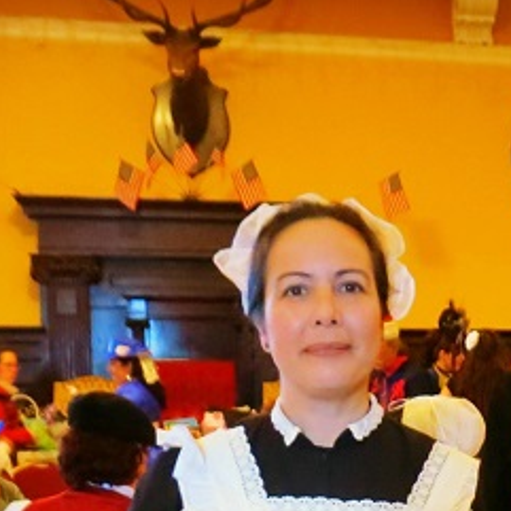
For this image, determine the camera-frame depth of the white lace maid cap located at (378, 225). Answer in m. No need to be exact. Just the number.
2.01
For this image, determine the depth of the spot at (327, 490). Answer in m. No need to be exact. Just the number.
1.95
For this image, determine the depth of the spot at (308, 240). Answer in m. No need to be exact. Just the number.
1.92
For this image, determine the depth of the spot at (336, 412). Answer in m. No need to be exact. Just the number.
1.96
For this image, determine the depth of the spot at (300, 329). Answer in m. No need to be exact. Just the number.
1.90
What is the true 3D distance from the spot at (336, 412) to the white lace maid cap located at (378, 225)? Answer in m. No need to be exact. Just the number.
0.24
